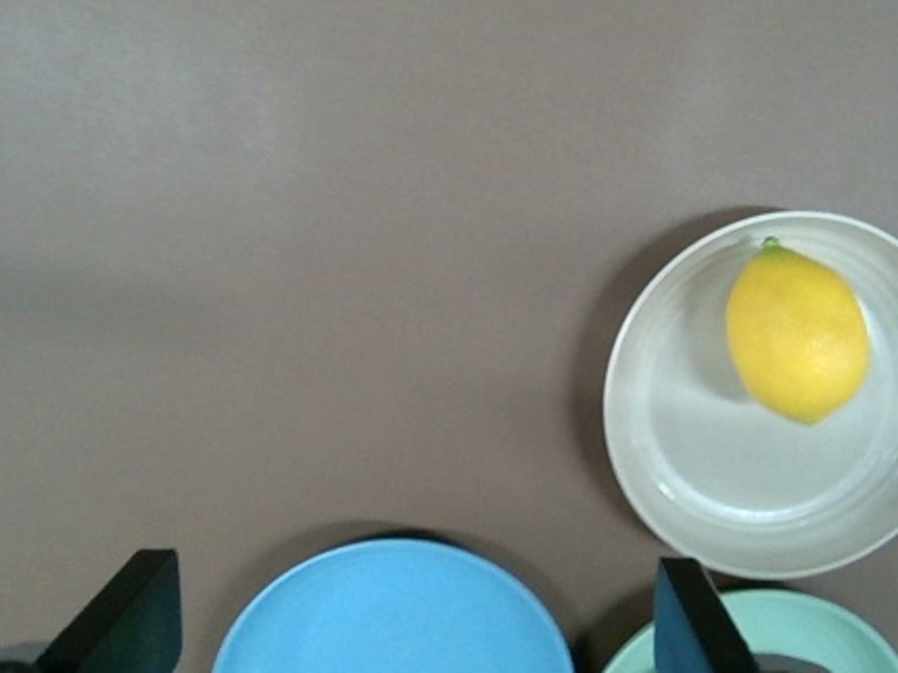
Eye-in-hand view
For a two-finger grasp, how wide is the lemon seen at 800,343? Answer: 7.0 centimetres
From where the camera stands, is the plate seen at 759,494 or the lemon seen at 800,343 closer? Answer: the lemon
